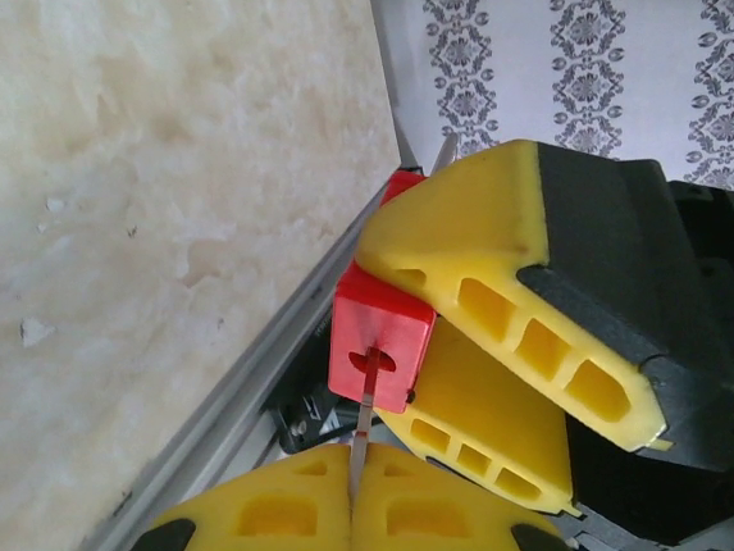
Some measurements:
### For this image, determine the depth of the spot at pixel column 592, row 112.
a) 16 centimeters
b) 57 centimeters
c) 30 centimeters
b

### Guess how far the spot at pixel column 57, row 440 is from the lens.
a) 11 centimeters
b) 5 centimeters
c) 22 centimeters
c

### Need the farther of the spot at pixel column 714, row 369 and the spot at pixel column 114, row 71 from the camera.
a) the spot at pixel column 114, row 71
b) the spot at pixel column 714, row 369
a

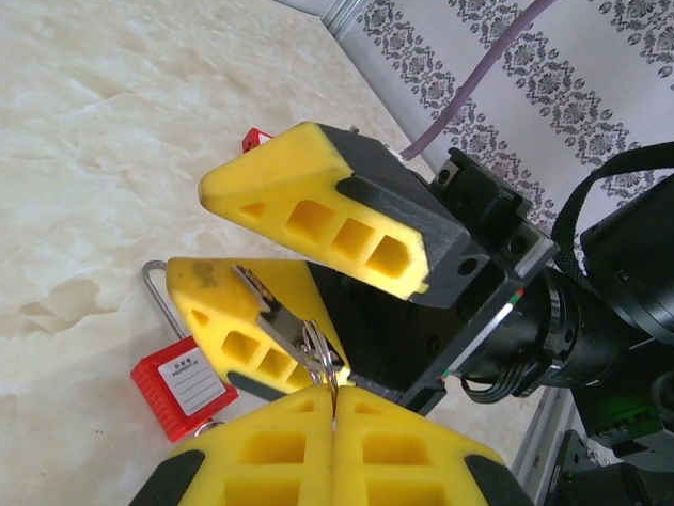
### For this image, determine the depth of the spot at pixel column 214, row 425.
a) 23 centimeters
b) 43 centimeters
a

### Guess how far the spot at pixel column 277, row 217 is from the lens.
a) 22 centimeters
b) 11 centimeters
b

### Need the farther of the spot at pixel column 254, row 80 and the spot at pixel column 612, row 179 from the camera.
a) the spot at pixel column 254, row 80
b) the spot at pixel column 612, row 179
b

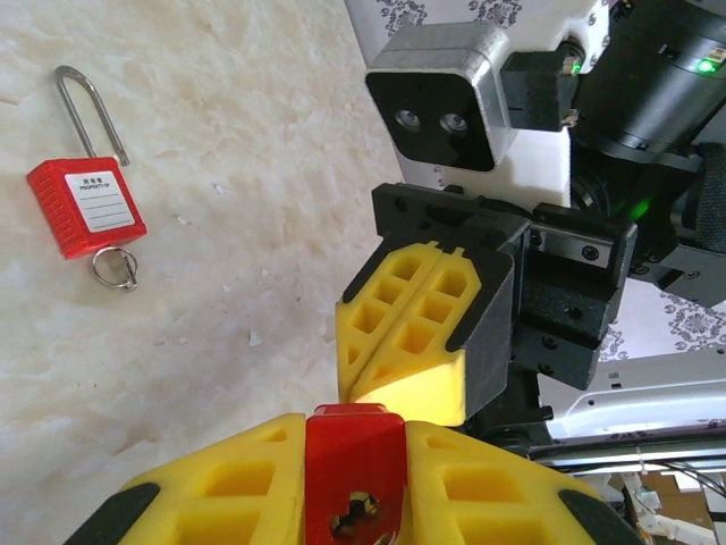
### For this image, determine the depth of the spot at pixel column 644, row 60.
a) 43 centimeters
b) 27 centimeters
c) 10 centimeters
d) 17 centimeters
d

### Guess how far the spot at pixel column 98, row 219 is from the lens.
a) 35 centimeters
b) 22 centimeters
b

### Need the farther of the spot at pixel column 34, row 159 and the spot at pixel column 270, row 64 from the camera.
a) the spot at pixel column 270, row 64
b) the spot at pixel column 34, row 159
a

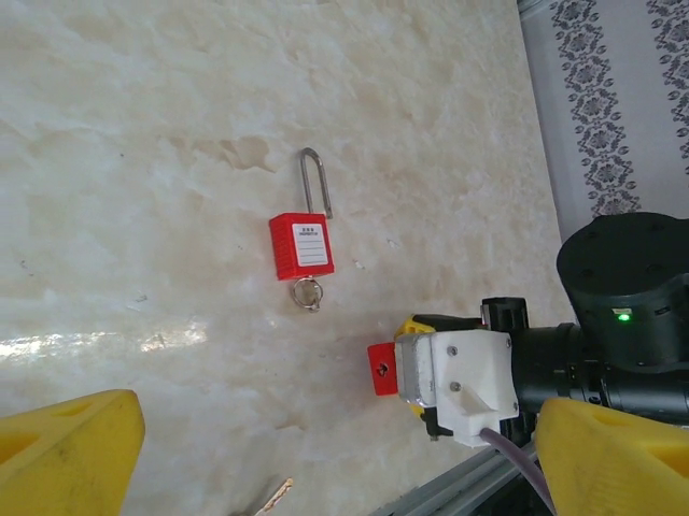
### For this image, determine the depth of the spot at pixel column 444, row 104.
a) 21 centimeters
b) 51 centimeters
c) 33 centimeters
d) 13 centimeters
b

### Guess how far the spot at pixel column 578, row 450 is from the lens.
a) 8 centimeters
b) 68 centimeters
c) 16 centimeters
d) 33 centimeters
a

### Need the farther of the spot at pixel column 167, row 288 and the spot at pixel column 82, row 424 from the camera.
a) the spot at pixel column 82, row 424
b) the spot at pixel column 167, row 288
b

